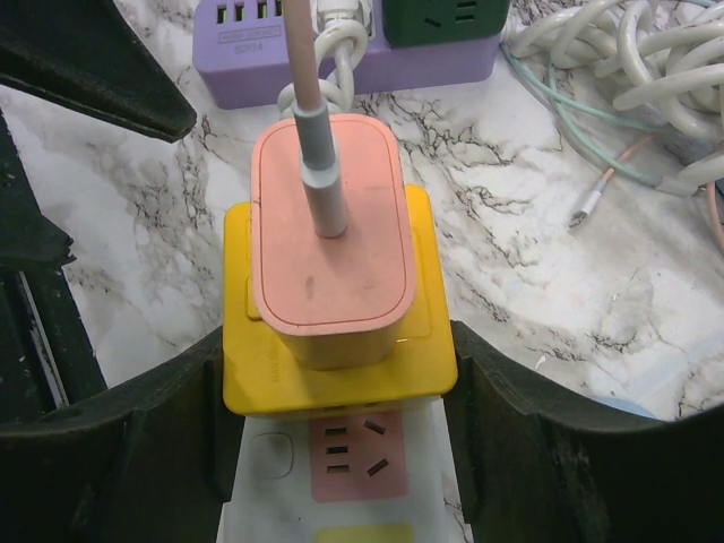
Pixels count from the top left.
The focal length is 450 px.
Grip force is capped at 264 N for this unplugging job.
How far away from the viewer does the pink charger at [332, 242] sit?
7.5 cm
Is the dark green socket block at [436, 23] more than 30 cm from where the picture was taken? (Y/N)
N
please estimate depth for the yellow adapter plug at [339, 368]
10.5 cm
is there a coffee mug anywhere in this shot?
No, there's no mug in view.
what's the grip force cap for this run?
The grip force cap is 264 N.
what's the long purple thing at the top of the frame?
a power strip
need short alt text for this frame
Gripper around stacked plugs on a marbled surface
